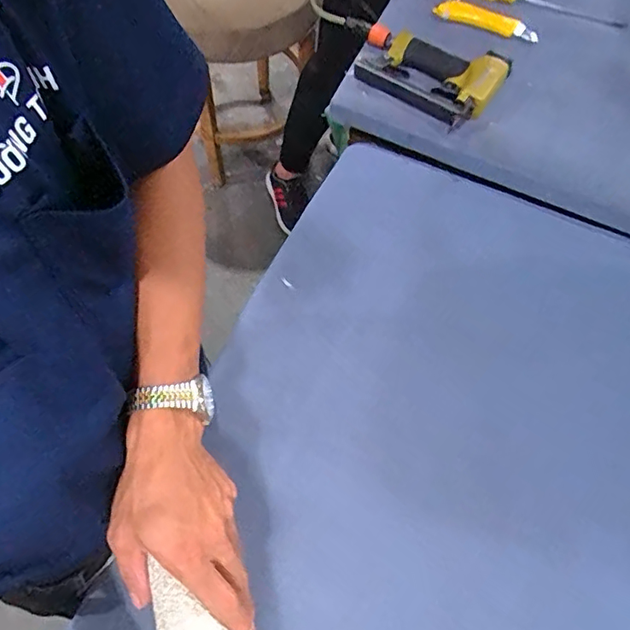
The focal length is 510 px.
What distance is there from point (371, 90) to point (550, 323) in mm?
434

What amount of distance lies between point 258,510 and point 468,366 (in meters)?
0.300

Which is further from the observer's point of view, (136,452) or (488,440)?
(488,440)

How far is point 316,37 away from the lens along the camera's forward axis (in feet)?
3.970

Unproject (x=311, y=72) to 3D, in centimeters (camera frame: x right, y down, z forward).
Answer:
(-1.0, -60.7, 127.2)

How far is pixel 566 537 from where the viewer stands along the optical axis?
21.64 inches

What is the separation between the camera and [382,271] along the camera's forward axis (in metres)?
0.683

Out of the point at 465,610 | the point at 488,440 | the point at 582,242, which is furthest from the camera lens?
the point at 582,242

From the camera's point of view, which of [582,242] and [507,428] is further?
[582,242]

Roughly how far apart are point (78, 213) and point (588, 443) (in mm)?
565

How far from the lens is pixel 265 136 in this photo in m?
1.745

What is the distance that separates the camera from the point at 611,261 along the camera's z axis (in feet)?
2.257

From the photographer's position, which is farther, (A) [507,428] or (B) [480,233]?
(B) [480,233]

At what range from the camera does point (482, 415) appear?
59.8 cm

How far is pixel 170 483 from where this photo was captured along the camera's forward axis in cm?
36.0

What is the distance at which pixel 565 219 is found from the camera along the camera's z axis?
74.3 cm

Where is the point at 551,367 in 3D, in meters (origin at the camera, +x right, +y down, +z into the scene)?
(0.280, 0.062, 0.602)

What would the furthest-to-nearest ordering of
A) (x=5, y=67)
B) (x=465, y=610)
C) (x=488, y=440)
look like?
(x=488, y=440) → (x=465, y=610) → (x=5, y=67)

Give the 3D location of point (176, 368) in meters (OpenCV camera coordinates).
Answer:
(-0.104, 0.040, 0.381)

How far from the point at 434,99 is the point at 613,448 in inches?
20.65

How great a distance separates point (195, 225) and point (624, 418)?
1.659 feet

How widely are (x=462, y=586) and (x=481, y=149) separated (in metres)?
0.574

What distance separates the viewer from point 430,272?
67.8 centimetres
